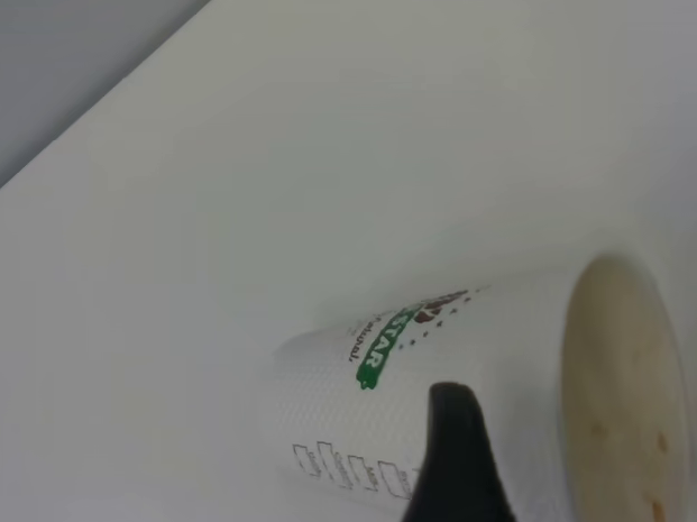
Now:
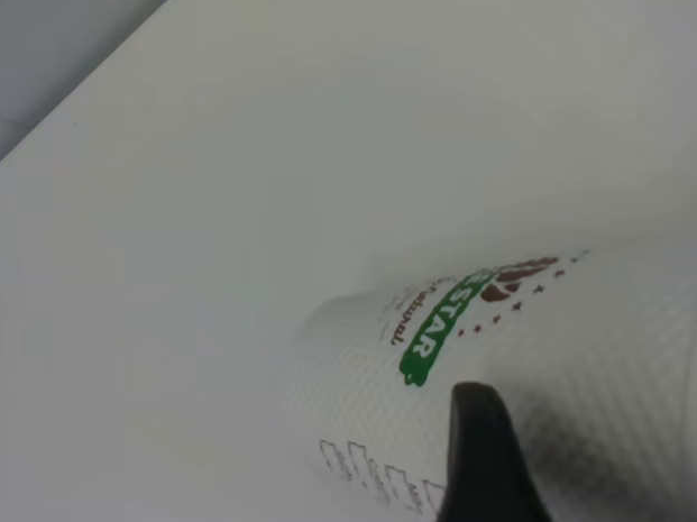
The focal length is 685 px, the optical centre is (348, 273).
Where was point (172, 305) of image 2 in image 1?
[147, 344]
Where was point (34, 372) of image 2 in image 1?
[10, 412]
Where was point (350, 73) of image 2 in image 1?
[303, 142]
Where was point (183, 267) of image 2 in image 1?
[157, 310]
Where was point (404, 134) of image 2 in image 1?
[350, 193]
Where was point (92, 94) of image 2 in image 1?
[65, 156]
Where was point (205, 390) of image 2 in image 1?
[180, 418]
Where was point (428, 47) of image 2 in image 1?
[367, 123]
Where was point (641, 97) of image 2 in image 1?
[532, 166]
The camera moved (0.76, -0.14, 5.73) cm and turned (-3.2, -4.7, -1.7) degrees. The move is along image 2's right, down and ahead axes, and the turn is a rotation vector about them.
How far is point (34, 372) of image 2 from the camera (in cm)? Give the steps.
Same point in image 1: (10, 412)
Lens distortion: small
With the camera's turn undone = (10, 412) rotated by (3.2, 4.7, 1.7) degrees = (77, 360)
Disparity in x = 77 − 34 = 43 px
Pixels from centre = 77 − 348 = -271 px
Depth = (focal length × move right − pixels from centre × move ahead) / disparity = (685 × 0.76 − (-271) × 5.73) / 43 = (520.6 − (-1552.83)) / 43 = 2073.43 / 43 = 48.2 cm
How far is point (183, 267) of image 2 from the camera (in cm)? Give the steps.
Same point in image 1: (157, 310)
Lens distortion: small
With the camera's turn undone = (157, 310) rotated by (3.2, 4.7, 1.7) degrees = (216, 267)
Disparity in x = 216 − 183 = 33 px
Pixels from centre = 216 − 348 = -132 px
Depth = (focal length × move right − pixels from centre × move ahead) / disparity = (685 × 0.76 − (-132) × 5.73) / 33 = (520.6 − (-756.36)) / 33 = 1276.96 / 33 = 38.7 cm
